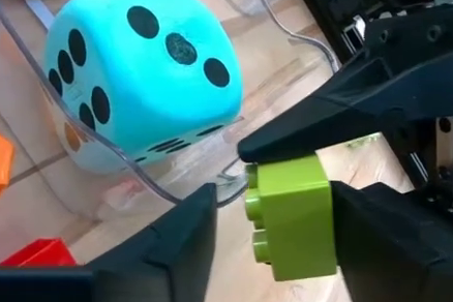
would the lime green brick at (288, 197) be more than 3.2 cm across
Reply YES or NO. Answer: NO
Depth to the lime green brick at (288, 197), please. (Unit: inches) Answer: 3.5 in
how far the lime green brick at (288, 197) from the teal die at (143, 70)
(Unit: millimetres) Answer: 92 mm
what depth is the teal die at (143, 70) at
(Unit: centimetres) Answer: 14.7 cm
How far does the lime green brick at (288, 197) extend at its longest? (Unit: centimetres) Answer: 3.5 cm
